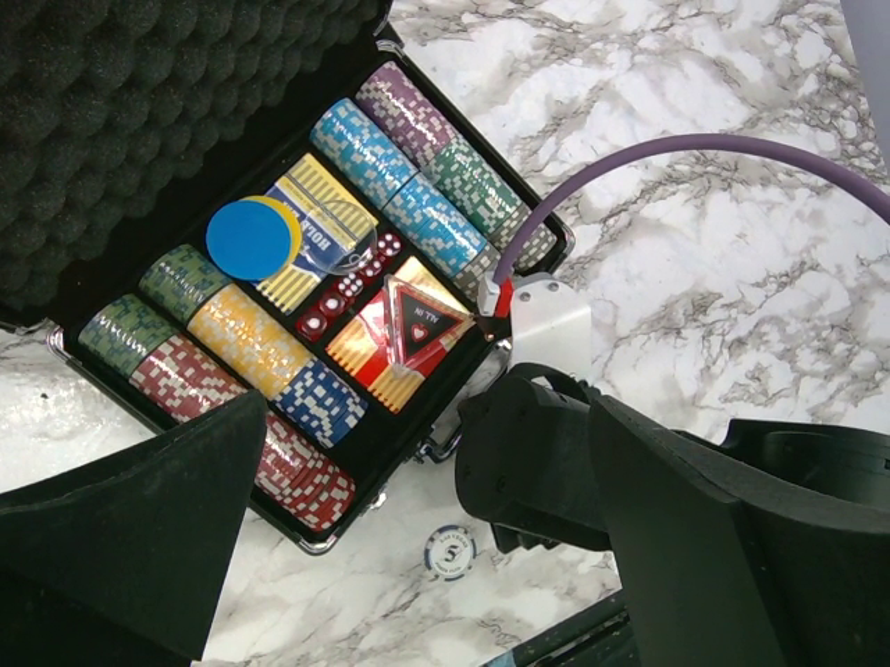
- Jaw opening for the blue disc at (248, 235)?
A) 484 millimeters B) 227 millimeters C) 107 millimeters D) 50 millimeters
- D
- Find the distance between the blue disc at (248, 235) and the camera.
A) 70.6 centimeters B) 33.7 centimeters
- B
